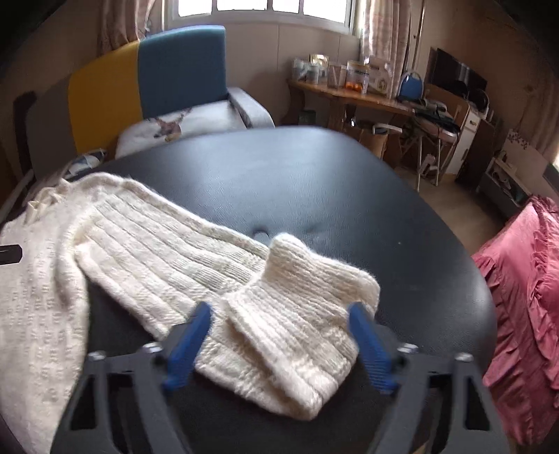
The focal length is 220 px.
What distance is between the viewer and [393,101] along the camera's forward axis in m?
0.84

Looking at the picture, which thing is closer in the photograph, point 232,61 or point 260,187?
point 260,187

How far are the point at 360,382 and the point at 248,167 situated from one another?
0.29 meters

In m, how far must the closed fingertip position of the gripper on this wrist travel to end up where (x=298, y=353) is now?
0.04

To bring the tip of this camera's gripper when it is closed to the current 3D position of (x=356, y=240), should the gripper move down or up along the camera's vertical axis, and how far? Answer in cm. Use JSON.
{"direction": "up", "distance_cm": 3.9}

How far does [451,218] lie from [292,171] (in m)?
1.38

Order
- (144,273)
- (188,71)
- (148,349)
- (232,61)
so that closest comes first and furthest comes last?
1. (148,349)
2. (144,273)
3. (188,71)
4. (232,61)

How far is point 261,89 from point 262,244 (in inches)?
44.72

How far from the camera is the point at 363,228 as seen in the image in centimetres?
22.7

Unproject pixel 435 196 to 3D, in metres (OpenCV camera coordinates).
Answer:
(1.135, -0.333, 1.212)

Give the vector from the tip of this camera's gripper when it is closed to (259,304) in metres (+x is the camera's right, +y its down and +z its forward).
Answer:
(-0.014, 0.006, 0.014)

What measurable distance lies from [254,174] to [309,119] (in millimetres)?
1001

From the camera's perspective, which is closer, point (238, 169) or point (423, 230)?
point (423, 230)

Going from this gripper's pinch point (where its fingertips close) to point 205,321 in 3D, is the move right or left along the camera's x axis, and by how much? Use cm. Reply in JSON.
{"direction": "left", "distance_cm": 3.6}

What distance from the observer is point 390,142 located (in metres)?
0.88

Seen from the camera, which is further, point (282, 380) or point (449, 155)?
point (449, 155)

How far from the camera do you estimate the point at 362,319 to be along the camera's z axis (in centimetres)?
9.1

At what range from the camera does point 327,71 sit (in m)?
0.78

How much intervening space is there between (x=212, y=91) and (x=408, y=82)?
4.138ft

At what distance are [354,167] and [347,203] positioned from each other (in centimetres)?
10.3

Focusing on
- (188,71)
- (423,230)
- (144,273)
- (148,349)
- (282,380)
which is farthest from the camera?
(188,71)

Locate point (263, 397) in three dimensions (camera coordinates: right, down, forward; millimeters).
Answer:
(-9, 99, 111)

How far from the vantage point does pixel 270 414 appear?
0.11 metres

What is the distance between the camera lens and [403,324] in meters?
0.15

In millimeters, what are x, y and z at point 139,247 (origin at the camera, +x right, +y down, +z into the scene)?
(-142, 5, 189)

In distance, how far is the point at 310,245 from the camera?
8.19 inches

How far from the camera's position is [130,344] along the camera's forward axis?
13.3 cm
